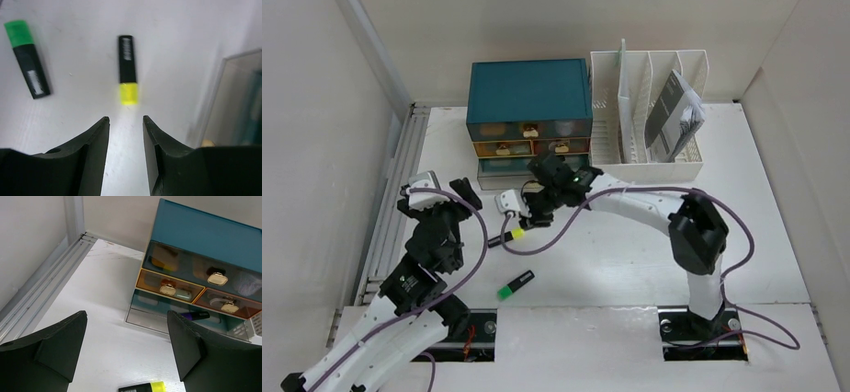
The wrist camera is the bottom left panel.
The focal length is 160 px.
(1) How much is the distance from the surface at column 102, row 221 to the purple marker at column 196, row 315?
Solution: Around 510mm.
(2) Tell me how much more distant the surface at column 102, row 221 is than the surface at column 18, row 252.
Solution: Around 181mm.
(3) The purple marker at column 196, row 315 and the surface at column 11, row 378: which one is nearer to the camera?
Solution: The surface at column 11, row 378.
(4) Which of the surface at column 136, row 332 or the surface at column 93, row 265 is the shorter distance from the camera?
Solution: The surface at column 136, row 332.
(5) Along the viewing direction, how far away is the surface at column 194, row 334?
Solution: Around 86mm.
